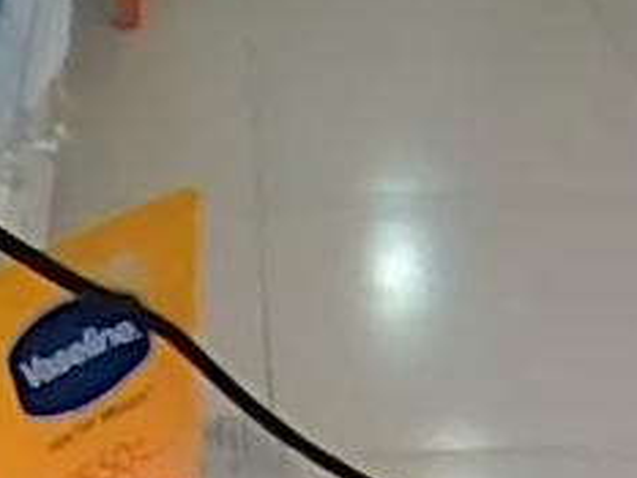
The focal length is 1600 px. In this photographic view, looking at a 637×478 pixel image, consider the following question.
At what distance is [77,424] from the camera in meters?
0.414

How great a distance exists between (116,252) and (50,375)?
36 mm

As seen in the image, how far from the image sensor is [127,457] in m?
0.426

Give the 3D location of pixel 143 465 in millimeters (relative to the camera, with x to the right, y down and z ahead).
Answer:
(-47, 61, 430)

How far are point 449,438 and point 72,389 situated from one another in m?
2.075

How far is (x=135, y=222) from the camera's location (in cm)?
41.6

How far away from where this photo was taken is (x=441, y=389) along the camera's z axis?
95.51 inches

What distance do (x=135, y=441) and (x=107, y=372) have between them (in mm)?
22

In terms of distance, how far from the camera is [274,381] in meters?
2.351

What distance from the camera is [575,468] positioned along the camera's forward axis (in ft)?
5.671

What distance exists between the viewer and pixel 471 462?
170.5 centimetres

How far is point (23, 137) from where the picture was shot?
1809mm

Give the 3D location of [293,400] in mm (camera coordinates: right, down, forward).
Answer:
(-36, 238, 2357)

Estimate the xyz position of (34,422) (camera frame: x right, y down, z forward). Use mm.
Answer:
(-72, 46, 400)

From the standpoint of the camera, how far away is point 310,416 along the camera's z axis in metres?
2.357
